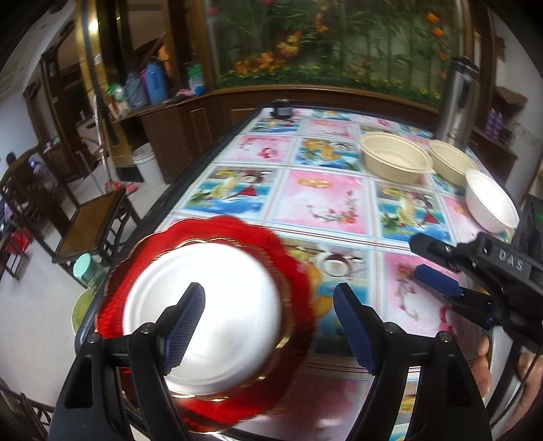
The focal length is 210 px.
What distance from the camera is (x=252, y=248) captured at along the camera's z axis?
0.633ft

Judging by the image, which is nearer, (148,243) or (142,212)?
(148,243)

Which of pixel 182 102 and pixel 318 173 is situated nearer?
pixel 318 173

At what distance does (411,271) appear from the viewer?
0.633ft

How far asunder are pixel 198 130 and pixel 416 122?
148.4cm

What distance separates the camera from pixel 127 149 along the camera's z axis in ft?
5.035

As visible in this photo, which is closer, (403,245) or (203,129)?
(403,245)

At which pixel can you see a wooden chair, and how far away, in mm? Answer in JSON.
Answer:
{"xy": [92, 224], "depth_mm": 684}

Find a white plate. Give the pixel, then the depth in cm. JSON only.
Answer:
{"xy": [234, 292], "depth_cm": 15.5}

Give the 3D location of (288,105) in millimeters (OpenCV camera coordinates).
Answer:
(56, -350, 506)

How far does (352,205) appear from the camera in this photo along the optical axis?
0.275 metres

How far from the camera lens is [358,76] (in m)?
0.928

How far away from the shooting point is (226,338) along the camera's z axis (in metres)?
0.137

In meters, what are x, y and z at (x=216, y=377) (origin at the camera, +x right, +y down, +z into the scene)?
(-0.035, 0.097, 0.110)

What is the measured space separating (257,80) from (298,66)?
28.1 centimetres

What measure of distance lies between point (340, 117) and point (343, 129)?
0.098 meters

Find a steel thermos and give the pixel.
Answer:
[458,102]

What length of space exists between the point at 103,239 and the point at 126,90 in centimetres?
130.9

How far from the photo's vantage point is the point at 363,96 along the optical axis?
94.8 cm

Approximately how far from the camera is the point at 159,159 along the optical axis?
1.489m

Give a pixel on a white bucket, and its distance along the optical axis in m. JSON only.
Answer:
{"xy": [146, 163], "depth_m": 1.528}

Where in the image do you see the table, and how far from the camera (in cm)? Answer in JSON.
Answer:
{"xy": [326, 204], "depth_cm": 28.0}

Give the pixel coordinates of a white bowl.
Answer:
(490, 200)
